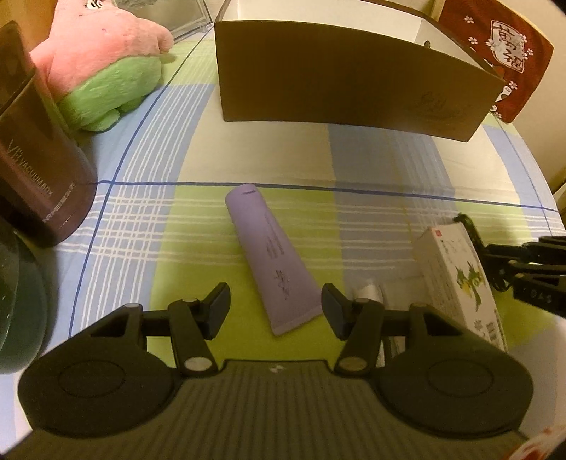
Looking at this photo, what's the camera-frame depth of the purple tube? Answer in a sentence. Seen from the camera, the purple tube lies at a depth of 180 mm.
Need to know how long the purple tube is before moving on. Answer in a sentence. Judging from the image, the purple tube is about 113 mm long.
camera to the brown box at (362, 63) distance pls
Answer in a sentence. In camera coordinates, the brown box at (362, 63) has a depth of 209 mm.
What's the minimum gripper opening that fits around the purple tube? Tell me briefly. In reality, the purple tube is 35 mm wide.
